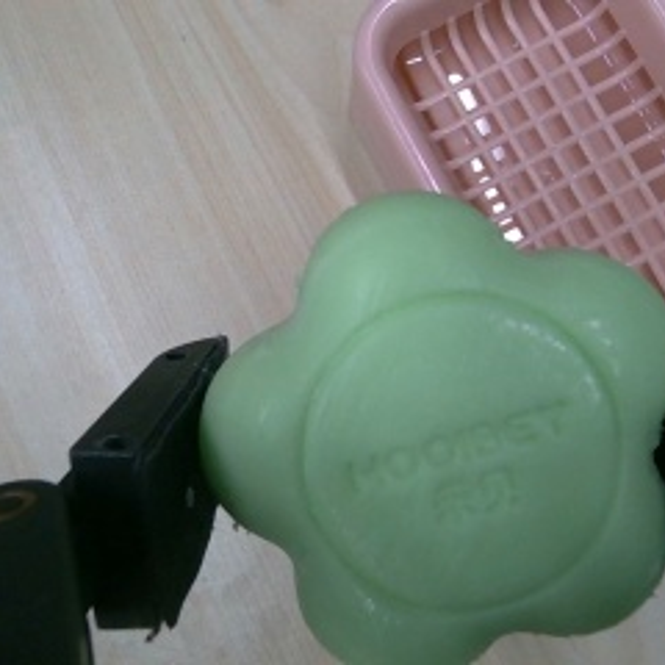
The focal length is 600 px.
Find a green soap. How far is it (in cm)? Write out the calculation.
Pixel: (430, 425)
Opposite edges: (203, 415), (654, 446)
Apparent span = sqrt((654 - 203)^2 + (446 - 415)^2) = 452 px
Real span: about 5.1 cm
Depth = focal length * real span / apparent span = 600 * 5.1 / 452 = 6.8 cm
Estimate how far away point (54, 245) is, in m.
0.19
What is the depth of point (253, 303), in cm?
18.6
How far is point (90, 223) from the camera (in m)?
0.19
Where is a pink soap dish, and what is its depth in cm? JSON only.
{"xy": [547, 109], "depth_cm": 17.3}
